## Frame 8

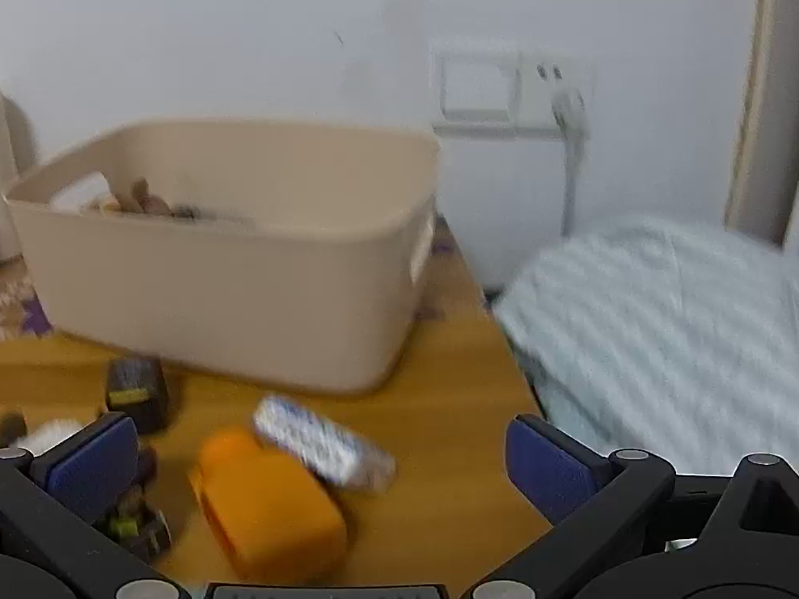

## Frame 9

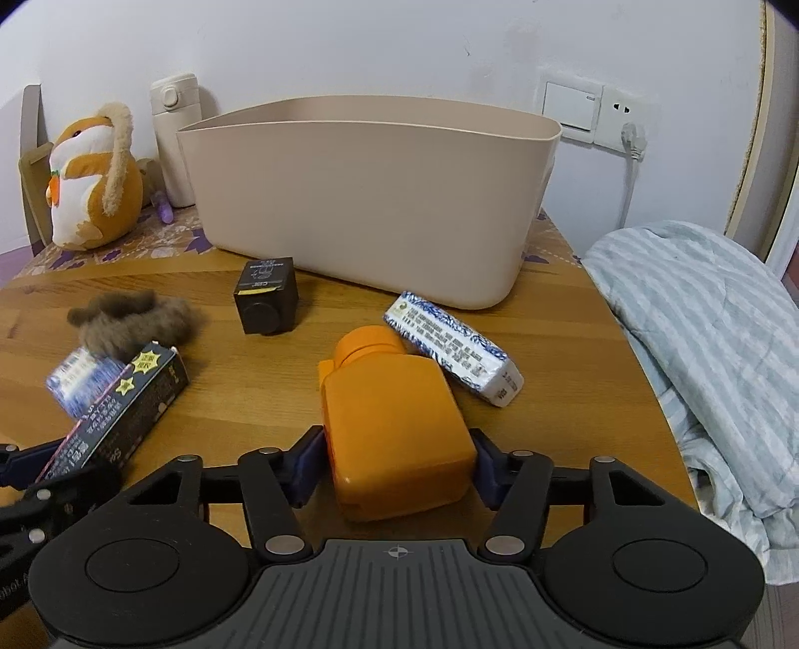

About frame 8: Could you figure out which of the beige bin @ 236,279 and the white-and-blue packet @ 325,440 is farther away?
Looks like the beige bin.

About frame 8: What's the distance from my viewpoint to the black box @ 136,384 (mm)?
Somewhere near 341 mm.

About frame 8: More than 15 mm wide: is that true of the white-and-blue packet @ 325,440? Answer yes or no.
Yes

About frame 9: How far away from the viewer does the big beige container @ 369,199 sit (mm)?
The camera is 199 mm from the big beige container @ 369,199.

